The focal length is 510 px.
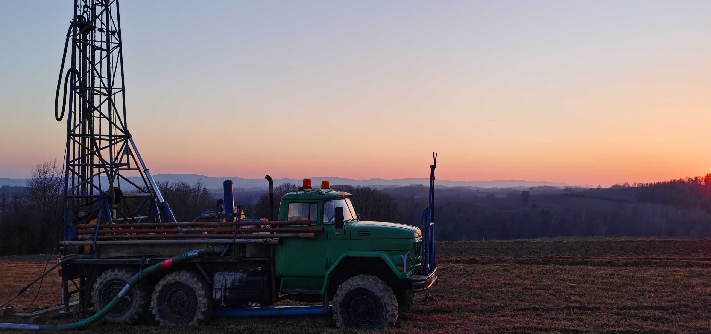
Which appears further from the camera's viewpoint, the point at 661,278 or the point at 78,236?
the point at 661,278

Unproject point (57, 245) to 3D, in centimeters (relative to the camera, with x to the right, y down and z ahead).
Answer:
(-679, 179, 1186)

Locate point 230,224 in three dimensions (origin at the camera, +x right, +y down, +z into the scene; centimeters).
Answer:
(-261, 121, 1081)

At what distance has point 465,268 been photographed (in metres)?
18.3

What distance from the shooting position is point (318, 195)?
34.5ft

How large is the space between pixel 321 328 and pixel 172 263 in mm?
3370

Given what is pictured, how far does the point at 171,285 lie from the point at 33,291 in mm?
8361

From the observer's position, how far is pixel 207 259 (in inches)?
424

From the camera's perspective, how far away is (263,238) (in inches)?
411

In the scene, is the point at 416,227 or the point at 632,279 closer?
the point at 416,227

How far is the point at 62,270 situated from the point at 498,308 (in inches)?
380

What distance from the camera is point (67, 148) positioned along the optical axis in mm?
16612

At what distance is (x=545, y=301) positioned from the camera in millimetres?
12064

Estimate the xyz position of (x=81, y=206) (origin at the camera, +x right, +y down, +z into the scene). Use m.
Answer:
(-8.41, 1.23, 15.95)

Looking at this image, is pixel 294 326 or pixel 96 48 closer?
pixel 294 326

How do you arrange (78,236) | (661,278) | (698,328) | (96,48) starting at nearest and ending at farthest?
(698,328)
(78,236)
(661,278)
(96,48)

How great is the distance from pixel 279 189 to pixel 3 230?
2900cm

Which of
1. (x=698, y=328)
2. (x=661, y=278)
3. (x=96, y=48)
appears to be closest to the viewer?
(x=698, y=328)

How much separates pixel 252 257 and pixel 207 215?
2537 mm

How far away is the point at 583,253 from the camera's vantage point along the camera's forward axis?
27.8 metres

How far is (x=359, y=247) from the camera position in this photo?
10.00 m

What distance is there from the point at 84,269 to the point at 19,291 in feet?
13.7

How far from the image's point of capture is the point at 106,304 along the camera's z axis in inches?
436
